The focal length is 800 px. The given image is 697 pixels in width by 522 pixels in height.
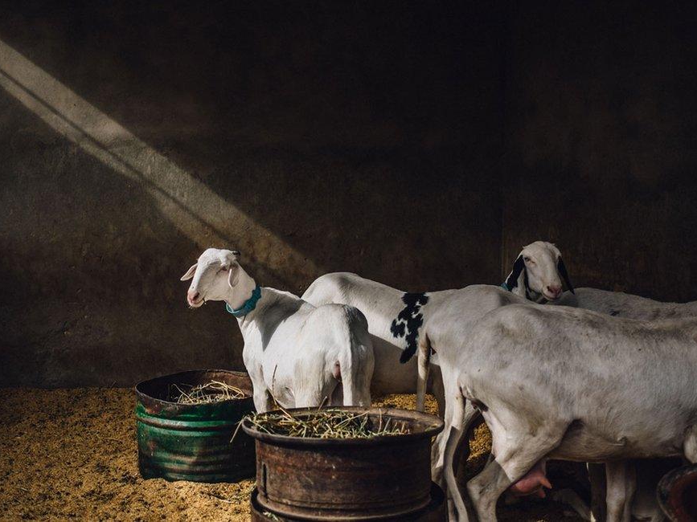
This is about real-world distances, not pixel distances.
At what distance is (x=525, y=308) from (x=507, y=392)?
471 mm

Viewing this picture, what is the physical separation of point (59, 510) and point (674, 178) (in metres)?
5.14

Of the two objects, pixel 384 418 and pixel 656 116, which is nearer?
pixel 384 418

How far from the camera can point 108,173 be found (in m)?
8.84

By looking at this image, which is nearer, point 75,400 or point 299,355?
point 299,355

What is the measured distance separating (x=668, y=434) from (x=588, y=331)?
0.60 meters

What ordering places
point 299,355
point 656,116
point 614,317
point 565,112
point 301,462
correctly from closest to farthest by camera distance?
point 301,462, point 614,317, point 299,355, point 656,116, point 565,112

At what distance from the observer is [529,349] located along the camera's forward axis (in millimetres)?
3887

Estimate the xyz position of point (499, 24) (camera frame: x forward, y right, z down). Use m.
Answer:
(9.26, 1.75, -2.74)

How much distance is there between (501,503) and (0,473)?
11.8ft

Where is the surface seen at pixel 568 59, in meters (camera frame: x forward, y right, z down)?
(7.99, 2.20, -2.01)

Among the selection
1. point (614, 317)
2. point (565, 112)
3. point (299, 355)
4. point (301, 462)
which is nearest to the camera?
point (301, 462)

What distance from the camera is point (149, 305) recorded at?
8830 millimetres

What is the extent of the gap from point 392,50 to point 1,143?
4.50 m

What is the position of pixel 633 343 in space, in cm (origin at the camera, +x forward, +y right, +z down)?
(388, 138, 40)

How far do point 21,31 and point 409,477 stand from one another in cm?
747

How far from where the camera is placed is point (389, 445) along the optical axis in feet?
11.1

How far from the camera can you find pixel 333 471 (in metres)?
3.36

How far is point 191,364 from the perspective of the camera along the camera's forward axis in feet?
29.0

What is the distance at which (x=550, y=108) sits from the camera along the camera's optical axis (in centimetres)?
831

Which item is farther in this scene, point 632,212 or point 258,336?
point 632,212

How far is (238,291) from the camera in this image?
224 inches

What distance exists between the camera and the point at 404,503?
3.48 m
